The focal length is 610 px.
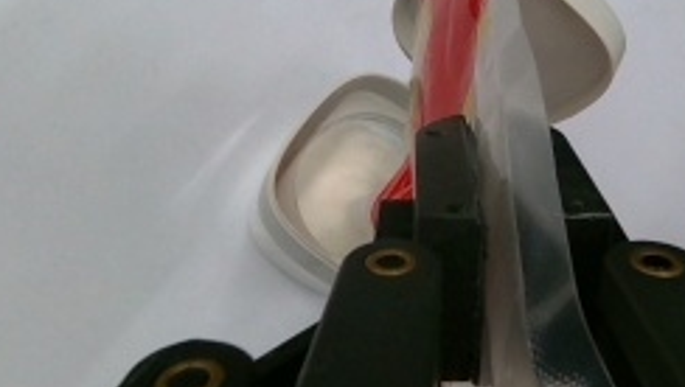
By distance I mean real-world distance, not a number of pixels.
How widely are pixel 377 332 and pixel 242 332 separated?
252 millimetres

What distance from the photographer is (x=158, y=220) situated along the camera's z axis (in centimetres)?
30.8

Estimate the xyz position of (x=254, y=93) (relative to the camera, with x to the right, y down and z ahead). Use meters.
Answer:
(-0.045, -0.053, 0.327)

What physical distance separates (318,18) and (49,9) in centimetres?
13.3

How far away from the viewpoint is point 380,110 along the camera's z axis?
24.9 cm

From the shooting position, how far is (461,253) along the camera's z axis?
0.08 m

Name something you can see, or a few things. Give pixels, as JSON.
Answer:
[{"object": "red-and-clear food pouch", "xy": [489, 63]}]

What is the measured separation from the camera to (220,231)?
312mm

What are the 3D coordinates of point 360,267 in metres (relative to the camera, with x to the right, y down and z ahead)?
(0.002, 0.009, 0.076)

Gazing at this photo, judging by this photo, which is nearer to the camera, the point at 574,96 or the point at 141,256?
the point at 574,96

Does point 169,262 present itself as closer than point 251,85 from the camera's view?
Yes

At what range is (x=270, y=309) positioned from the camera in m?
0.31

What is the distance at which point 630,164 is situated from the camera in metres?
0.36

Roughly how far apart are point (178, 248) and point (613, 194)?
25.1cm

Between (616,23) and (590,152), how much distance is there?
20.5 centimetres

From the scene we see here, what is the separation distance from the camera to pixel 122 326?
11.68 inches

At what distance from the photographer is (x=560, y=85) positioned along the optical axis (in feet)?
0.63

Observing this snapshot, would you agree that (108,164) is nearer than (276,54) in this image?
Yes
